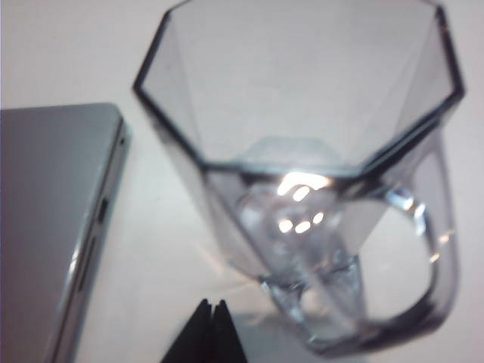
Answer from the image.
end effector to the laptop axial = 10 centimeters
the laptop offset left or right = Left 9 centimeters
